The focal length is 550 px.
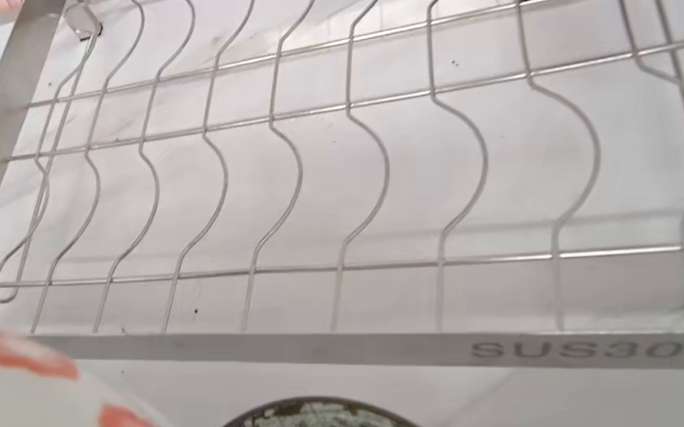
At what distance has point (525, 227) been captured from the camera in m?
0.251

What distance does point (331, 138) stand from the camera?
29.8 centimetres

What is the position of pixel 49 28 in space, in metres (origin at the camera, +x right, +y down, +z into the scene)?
(-0.204, -0.121, 0.360)

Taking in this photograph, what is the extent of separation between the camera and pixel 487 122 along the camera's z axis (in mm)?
283

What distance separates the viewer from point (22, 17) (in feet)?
1.107

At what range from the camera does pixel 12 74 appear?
31.9 cm

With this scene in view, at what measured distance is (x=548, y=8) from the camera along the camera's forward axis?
1.031ft

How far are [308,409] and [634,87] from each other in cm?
21.0

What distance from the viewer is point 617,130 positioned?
26.7cm

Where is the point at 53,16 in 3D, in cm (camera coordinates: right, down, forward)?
(-20.5, -13.1, 36.6)

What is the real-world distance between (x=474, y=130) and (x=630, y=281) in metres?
0.091

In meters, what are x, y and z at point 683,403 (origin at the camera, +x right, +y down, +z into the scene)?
(0.118, 0.065, 0.214)

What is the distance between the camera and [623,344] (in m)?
0.172

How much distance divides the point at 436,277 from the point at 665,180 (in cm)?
9.7

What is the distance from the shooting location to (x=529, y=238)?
0.248 m
